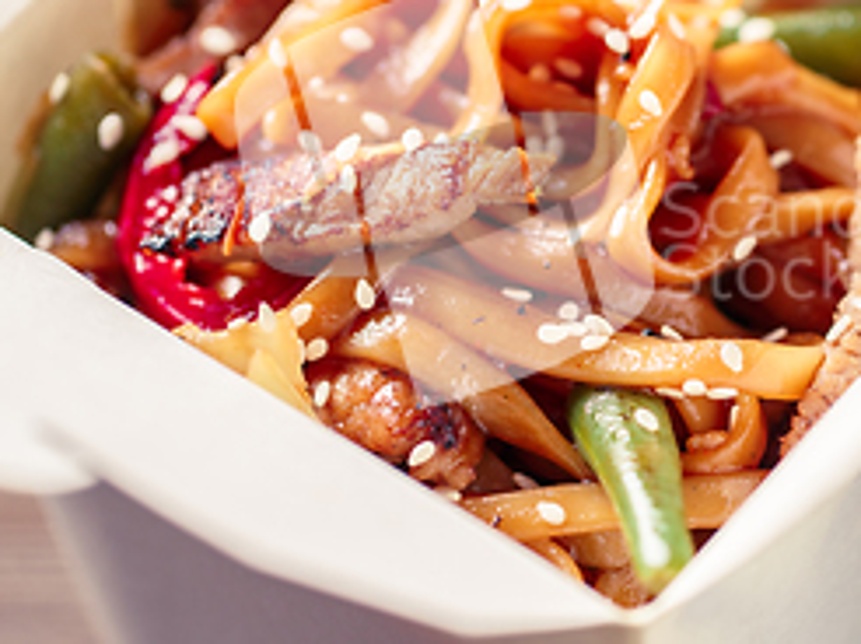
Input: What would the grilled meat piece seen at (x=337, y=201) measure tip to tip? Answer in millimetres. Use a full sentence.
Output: Taking its longest dimension, the grilled meat piece seen at (x=337, y=201) measures about 40 millimetres.
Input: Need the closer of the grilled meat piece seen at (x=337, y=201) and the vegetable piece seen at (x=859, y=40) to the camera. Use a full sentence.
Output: In the comparison between the grilled meat piece seen at (x=337, y=201) and the vegetable piece seen at (x=859, y=40), the closer to the camera is the grilled meat piece.
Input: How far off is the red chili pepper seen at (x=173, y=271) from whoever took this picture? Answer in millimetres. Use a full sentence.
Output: The red chili pepper seen at (x=173, y=271) sits 186 millimetres from the camera.
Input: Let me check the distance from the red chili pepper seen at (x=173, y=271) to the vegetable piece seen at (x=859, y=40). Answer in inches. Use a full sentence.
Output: distance from the red chili pepper seen at (x=173, y=271) to the vegetable piece seen at (x=859, y=40) is roughly 3.2 inches
